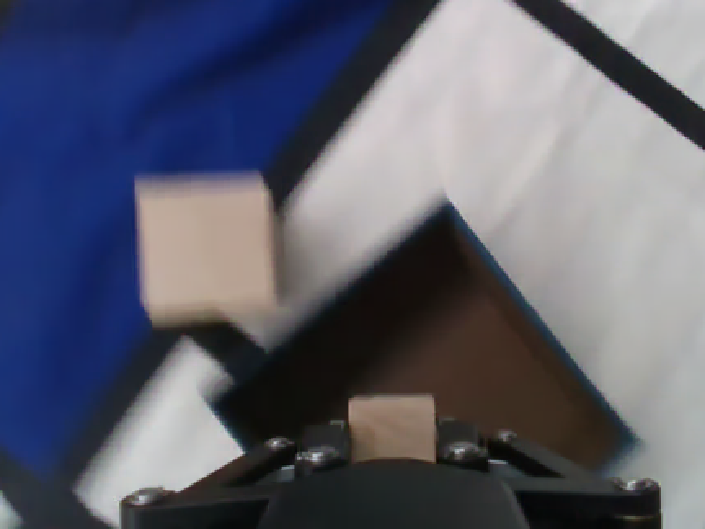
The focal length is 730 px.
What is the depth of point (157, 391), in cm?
40.2
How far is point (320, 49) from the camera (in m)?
0.426
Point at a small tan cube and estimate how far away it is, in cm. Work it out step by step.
Position in the image: (206, 213)
Opposite edges: (138, 252), (274, 246)
Span in the image = √((274 - 138)² + (252 - 246)²) = 136 px
Actual span ≈ 6.3 cm
Depth = focal length · actual span / span in the image = 730 · 6.3 / 136 = 33.8 cm
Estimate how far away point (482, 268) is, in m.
0.420
